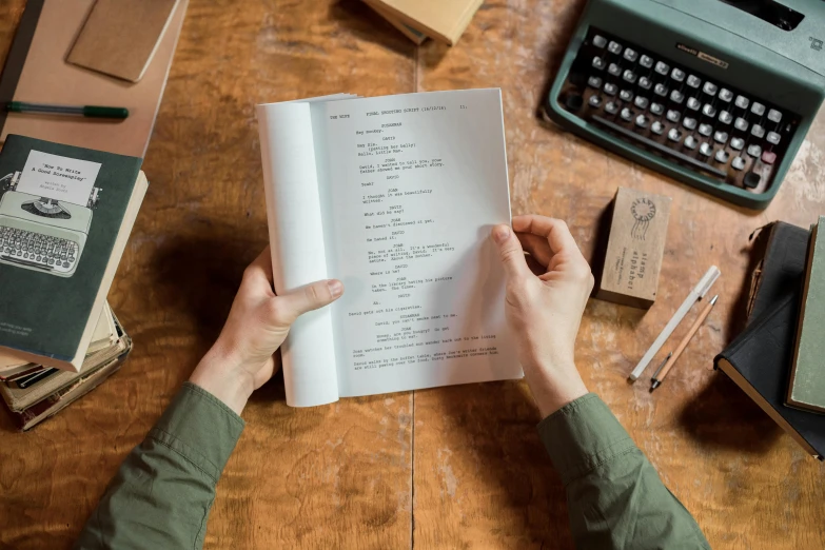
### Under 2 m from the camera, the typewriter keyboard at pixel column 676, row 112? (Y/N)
Y

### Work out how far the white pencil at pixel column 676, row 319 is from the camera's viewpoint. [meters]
0.983

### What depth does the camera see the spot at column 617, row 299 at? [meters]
0.980

